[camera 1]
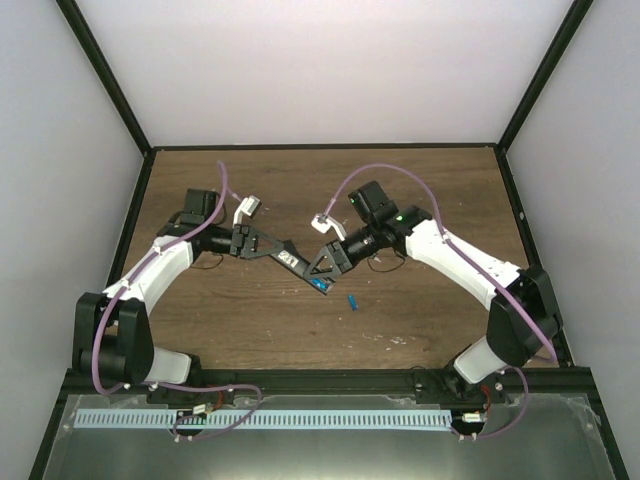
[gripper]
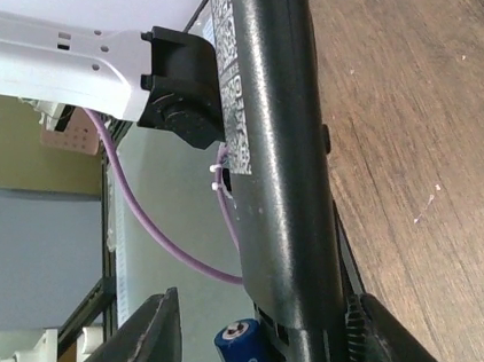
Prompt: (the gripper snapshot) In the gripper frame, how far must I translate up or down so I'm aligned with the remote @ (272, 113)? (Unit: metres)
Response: up: 0.047 m

